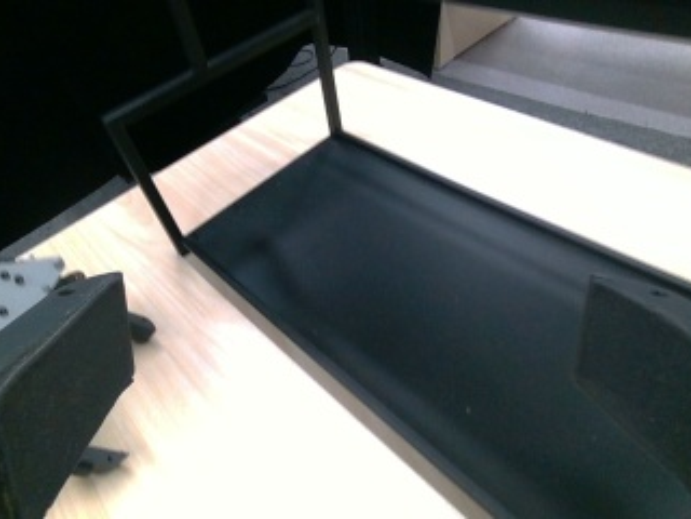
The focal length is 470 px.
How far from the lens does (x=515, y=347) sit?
28.6cm

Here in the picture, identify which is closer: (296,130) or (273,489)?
(273,489)

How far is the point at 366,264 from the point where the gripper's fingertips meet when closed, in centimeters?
23.1

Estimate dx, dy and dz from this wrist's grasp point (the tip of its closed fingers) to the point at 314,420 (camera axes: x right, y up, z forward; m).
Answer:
(-0.018, -0.086, 0.156)

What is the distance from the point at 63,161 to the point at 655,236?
1.328 meters

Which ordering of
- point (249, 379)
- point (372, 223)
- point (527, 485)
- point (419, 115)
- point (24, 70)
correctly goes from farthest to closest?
point (24, 70) > point (419, 115) > point (372, 223) > point (249, 379) > point (527, 485)

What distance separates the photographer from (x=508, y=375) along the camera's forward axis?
0.274m

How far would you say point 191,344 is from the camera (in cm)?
31.3

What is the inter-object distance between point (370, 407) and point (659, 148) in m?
1.525

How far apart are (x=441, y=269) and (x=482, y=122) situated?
201 mm

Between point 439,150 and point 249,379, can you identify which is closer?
point 249,379

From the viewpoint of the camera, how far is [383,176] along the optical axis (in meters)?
0.415

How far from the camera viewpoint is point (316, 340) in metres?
0.302

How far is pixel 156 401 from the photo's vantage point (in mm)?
288

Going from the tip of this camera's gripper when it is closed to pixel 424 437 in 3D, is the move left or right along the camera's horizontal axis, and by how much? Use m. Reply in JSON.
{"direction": "right", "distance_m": 0.042}

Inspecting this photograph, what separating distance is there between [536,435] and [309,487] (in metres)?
0.120

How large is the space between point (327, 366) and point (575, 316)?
0.154 m

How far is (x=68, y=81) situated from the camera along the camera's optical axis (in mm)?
1113

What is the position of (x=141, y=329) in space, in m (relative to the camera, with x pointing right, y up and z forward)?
(-0.140, -0.048, 0.310)

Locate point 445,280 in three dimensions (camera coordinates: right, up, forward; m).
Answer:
(0.068, -0.014, 0.327)

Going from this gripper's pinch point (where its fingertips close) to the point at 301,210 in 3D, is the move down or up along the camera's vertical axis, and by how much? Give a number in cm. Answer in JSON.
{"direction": "up", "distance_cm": 4.7}

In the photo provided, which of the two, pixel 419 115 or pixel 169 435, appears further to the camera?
pixel 419 115

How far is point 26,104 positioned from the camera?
3.528 ft

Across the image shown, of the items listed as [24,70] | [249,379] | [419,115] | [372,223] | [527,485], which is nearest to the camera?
[527,485]

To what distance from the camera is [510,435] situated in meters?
0.249

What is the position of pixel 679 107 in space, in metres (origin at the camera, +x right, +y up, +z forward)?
(1.033, 0.474, 1.537)

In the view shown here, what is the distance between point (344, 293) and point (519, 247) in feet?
0.419
